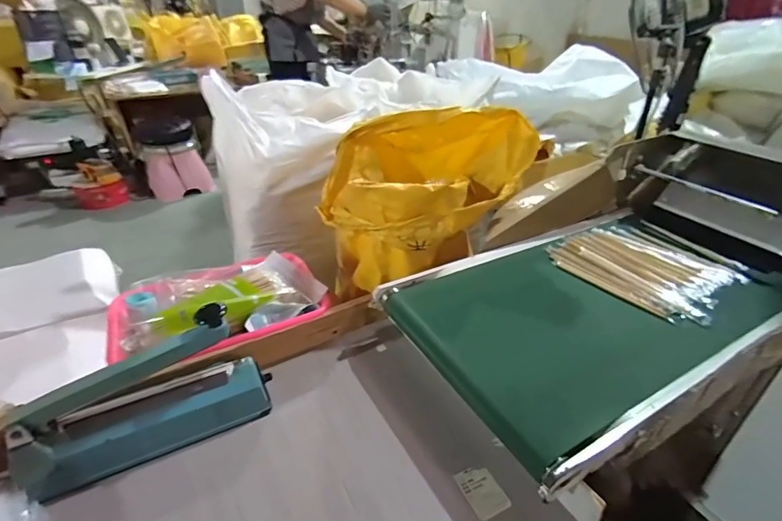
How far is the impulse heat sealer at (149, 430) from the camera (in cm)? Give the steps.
Edge pixels: (16, 486), (250, 359)
Physical size ≈ 36.7 cm
Apparent size = sqrt((250 - 16)^2 + (486 - 359)^2) = 266 px
Focal length ≈ 420 px
Depth = focal length * physical size / apparent size = 420 * 36.7 / 266 = 57.9 cm
